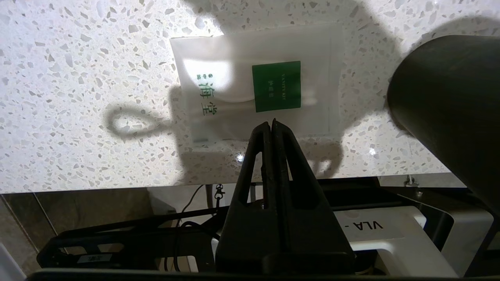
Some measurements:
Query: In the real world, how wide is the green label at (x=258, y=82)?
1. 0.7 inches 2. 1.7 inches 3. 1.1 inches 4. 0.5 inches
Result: 3
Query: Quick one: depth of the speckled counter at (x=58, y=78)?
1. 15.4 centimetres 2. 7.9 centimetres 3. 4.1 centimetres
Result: 1
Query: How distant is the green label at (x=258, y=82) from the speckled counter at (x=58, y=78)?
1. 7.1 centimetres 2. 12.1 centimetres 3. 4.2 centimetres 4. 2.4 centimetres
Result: 2
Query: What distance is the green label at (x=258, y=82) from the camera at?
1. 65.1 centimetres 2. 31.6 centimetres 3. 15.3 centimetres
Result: 3
